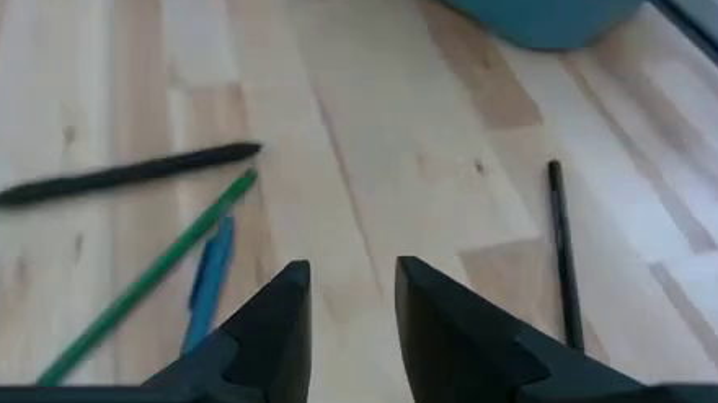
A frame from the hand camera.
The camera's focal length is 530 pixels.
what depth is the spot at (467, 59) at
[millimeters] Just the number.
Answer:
363
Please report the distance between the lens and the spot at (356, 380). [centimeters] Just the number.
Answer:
22.7
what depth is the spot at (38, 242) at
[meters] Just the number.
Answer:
0.246
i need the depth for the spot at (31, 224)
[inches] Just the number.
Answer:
9.9
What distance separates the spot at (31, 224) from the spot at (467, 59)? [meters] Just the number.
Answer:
0.284
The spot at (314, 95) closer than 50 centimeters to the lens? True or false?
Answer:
true
